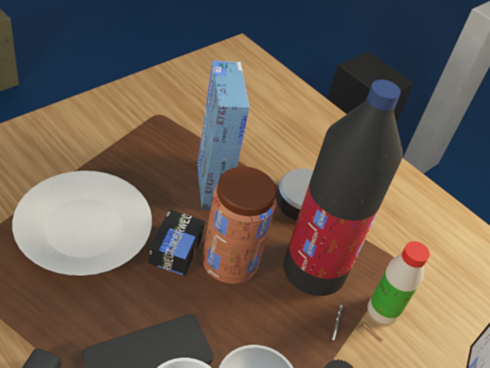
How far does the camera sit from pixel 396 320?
830 mm

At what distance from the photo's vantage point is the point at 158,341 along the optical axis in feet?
2.469

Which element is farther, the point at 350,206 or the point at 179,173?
the point at 179,173

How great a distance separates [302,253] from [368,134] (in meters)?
0.203

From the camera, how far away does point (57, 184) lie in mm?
883

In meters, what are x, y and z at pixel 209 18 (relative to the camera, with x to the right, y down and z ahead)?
(-0.160, -0.746, 2.881)

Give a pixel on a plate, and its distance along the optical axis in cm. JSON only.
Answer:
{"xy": [82, 222], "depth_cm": 86.0}

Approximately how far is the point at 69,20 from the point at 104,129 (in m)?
1.884

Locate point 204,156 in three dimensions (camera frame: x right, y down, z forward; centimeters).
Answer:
(-5.7, -3.8, 89.8)

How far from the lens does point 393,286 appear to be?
2.545 ft

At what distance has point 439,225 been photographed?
0.967m

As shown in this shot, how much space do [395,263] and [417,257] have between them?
1.31 inches

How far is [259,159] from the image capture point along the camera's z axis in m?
1.006

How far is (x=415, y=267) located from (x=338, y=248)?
93mm

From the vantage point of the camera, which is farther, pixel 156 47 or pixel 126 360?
pixel 156 47

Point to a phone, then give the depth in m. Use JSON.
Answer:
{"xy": [151, 346], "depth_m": 0.747}

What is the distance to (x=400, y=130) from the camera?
2539 mm

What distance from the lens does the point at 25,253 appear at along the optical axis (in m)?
0.793

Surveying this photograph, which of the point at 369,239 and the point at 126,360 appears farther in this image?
the point at 369,239
